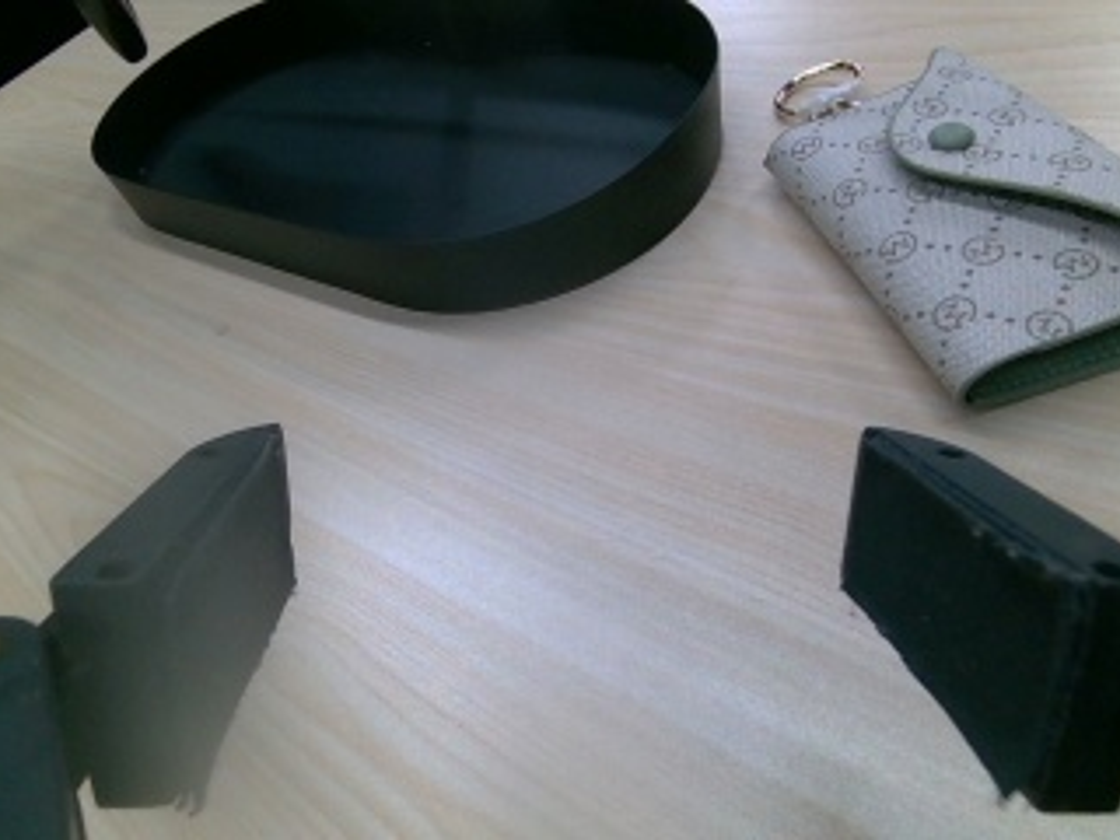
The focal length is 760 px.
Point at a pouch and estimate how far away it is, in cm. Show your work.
Position in the image: (1023, 236)
Edges: (893, 318), (1102, 148)
Span in pixels = sqrt((1102 - 893)**2 + (318 - 148)**2) = 269 px
Actual span ~ 6.3 cm
Distance from the camera = focal length * actual span / span in pixels = 760 * 6.3 / 269 = 17.8 cm
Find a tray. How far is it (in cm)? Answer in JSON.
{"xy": [428, 264], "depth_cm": 22.9}
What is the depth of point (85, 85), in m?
0.481
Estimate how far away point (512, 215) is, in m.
0.266
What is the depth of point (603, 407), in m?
0.206
